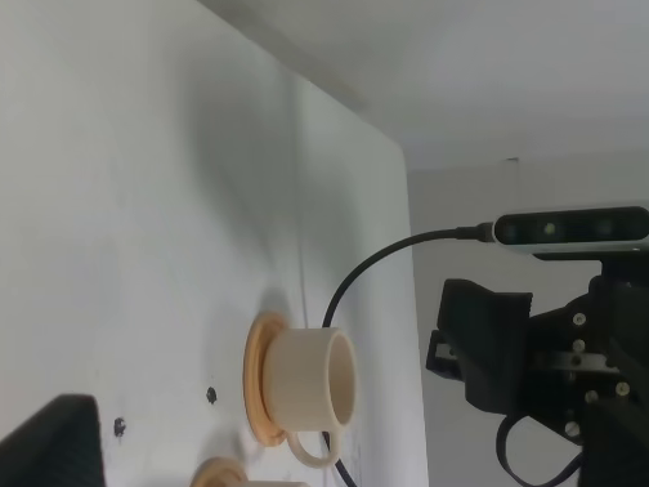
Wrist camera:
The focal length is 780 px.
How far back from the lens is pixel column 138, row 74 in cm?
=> About 30.3 cm
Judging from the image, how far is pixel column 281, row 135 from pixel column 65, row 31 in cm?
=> About 19.6 cm
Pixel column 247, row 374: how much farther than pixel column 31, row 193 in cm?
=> About 14.6 cm
